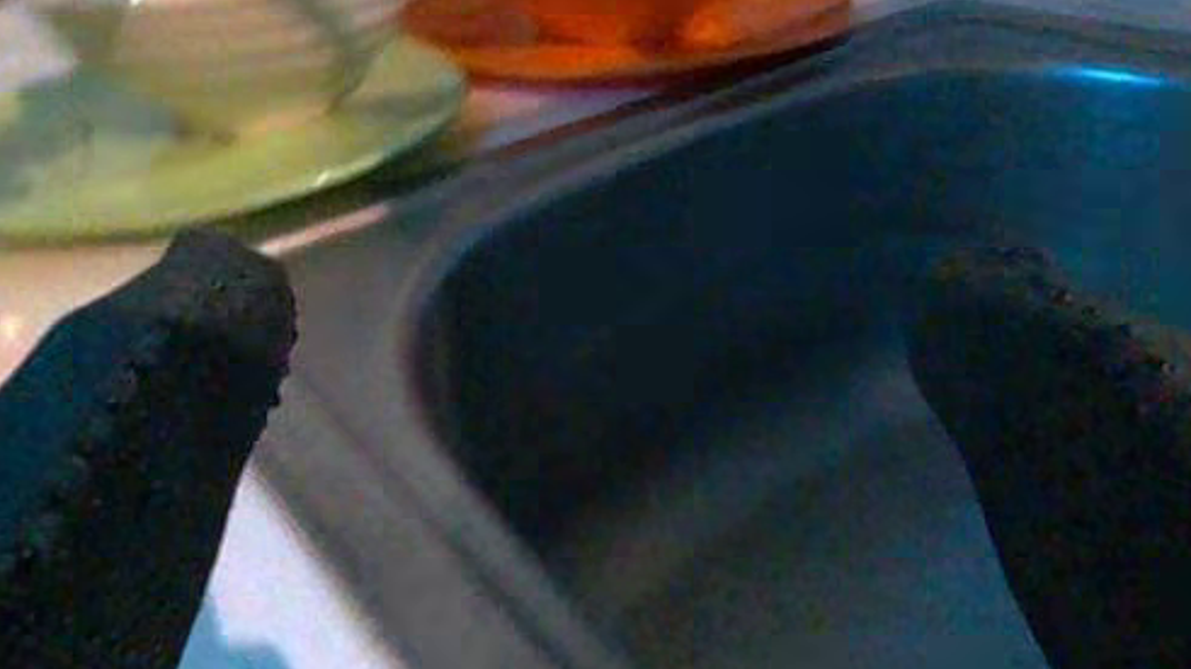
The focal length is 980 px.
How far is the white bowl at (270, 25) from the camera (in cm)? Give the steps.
Real size: about 12.1 cm
Edges: (73, 50), (400, 9)
Size in the image = sqrt((400 - 73)^2 + (50 - 9)^2) = 330 px
Distance from the camera = focal length * real size / size in the image = 980 * 12.1 / 330 = 35.9 cm
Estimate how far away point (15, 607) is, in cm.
5.6
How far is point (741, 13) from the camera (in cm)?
47.4
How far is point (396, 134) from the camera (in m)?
0.362
